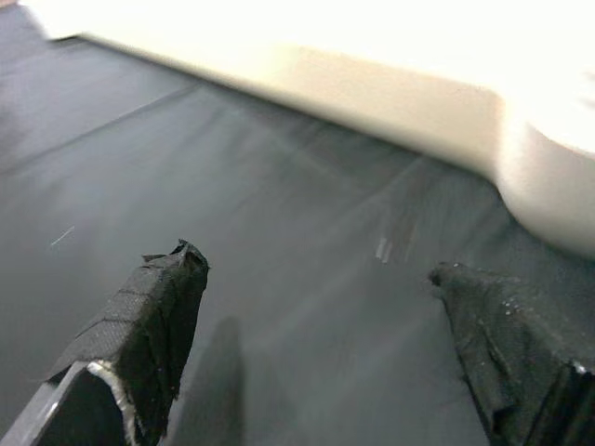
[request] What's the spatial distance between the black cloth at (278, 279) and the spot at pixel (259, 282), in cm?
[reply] Roughly 0.7 cm in a straight line.
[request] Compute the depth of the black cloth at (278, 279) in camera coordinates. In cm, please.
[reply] About 13.5 cm.
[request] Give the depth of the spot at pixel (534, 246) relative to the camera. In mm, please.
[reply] Estimated at 126 mm.
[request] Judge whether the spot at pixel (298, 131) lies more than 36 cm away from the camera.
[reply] No
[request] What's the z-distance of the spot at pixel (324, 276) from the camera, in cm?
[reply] Maybe 13.2 cm.
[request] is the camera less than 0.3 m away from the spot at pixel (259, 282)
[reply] Yes
